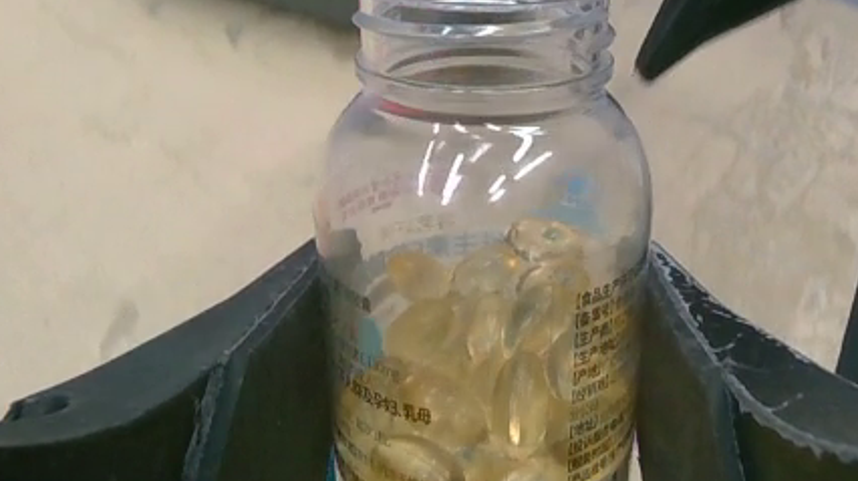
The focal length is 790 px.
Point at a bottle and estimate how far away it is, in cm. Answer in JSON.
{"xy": [482, 210], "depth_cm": 10.3}
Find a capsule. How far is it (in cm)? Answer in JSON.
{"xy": [419, 471], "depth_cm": 10.8}
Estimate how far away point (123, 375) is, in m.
0.084
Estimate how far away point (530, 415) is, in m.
0.107
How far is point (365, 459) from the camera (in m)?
0.113
